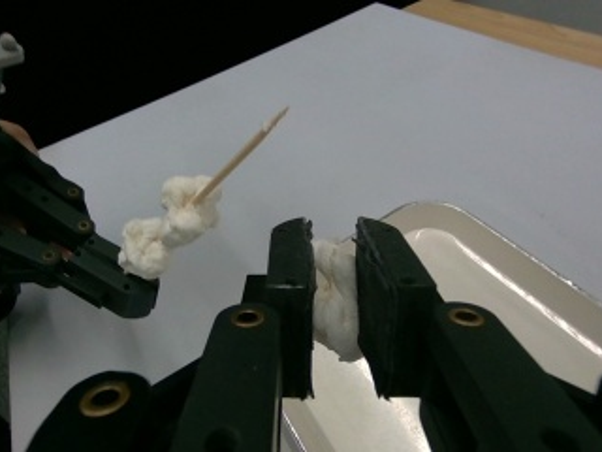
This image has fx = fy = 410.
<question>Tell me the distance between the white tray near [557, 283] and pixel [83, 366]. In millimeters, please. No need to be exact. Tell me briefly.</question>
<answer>Roughly 265 millimetres.</answer>
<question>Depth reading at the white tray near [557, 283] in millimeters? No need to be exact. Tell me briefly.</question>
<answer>Somewhere near 203 millimetres.</answer>
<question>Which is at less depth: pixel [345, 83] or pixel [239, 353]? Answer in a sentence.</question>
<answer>Pixel [239, 353] is in front.</answer>
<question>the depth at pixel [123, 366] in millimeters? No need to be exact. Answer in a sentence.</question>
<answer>It's about 235 millimetres away.</answer>
